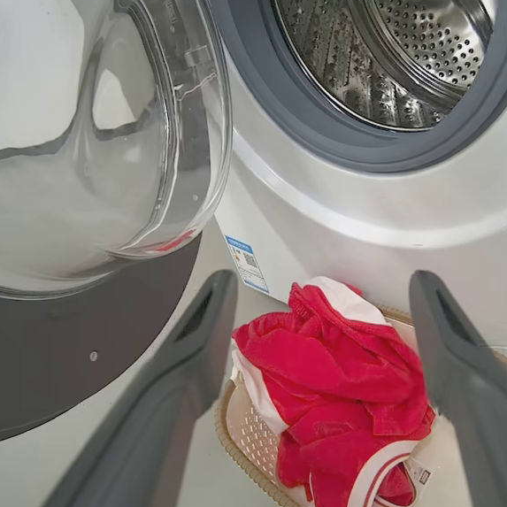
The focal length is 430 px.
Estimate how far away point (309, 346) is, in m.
0.453
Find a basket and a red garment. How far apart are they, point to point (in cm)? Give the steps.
Basket: at (252, 437), depth ~ 45.7 cm
Red garment: at (342, 373), depth ~ 44.1 cm
Difference across the image ~ 12.0 cm
Depth difference = 45.7 - 44.1 = 1.6 cm
Distance = sqrt(difference across the image**2 + depth difference**2) = sqrt(12.0**2 + 1.6**2) = 12.1 cm
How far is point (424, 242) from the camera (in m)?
0.439
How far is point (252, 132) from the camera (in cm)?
54.2
